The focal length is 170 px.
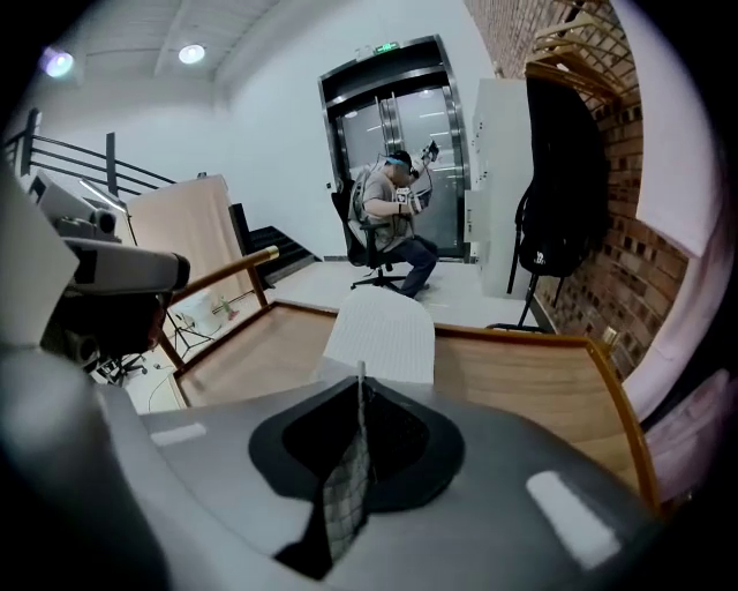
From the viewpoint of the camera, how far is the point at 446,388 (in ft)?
0.543

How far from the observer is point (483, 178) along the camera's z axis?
4.190 feet

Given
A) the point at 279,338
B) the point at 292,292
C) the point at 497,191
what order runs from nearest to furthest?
the point at 279,338, the point at 497,191, the point at 292,292

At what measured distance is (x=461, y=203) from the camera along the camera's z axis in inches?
80.77

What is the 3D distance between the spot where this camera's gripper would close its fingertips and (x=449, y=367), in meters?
0.142

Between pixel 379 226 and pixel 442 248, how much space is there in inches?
62.56

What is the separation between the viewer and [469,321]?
48.04 inches

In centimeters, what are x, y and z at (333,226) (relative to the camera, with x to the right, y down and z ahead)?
(-54.8, -111.3, 289.9)

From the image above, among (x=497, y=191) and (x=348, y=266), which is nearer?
(x=497, y=191)

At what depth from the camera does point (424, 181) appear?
2118 mm

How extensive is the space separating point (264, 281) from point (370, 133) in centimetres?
275.0

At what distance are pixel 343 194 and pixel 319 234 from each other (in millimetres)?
1857

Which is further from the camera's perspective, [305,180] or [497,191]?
[305,180]

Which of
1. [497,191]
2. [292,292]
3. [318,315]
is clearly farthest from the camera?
[292,292]

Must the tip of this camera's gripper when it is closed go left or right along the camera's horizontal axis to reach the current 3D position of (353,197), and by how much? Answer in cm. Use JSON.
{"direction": "left", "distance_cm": 8.4}

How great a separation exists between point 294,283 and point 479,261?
8.250ft

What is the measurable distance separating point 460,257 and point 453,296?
106.1 centimetres

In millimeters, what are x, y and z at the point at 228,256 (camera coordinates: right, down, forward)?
(-1904, -475, 2048)

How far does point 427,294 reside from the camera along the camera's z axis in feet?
5.471

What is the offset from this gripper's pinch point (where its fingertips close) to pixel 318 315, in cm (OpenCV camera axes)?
(-8.9, -0.2, 24.2)

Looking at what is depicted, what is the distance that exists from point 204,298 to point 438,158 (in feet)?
11.516

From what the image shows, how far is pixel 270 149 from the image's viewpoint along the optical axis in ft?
8.283

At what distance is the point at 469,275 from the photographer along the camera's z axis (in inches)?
74.70

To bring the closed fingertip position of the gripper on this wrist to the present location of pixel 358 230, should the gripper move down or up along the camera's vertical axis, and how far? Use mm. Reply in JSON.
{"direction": "up", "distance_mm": 558}

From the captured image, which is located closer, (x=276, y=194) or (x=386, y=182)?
(x=386, y=182)

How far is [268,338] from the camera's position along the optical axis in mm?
299

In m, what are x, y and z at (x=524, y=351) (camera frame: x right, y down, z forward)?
(0.210, 0.080, 0.177)
